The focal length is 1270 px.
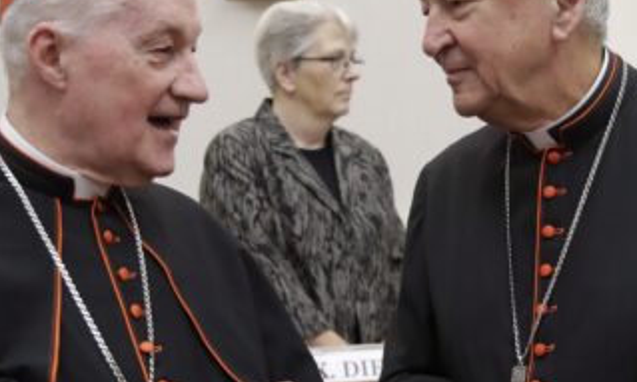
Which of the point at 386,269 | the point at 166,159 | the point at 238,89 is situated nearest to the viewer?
the point at 166,159

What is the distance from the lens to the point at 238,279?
6.16ft

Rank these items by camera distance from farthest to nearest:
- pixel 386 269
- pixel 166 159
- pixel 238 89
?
pixel 238 89 → pixel 386 269 → pixel 166 159

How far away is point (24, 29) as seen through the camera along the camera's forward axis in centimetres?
166

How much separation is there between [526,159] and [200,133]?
9.92 ft

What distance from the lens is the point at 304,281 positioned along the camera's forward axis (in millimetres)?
3474

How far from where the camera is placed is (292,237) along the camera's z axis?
3.46m

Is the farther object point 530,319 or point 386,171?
point 386,171

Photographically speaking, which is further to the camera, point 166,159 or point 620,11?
point 620,11

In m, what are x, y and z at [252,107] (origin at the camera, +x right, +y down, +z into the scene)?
(-0.26, -0.33, 4.92)

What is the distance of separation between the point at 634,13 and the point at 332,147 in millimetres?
2230

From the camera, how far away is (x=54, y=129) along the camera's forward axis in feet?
5.54

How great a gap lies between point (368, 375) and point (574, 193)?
991 millimetres

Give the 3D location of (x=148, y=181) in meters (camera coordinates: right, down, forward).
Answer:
(-0.23, -0.01, 1.72)

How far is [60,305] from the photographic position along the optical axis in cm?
162

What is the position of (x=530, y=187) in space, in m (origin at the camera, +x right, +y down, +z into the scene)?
(0.31, -0.01, 1.88)

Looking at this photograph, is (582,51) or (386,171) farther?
(386,171)

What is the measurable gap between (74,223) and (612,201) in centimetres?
74

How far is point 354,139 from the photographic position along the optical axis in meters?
3.77

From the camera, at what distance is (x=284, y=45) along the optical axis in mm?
3703

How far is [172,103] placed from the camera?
5.42 feet

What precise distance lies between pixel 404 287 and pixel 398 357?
0.35 ft

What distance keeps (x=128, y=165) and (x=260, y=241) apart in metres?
1.77
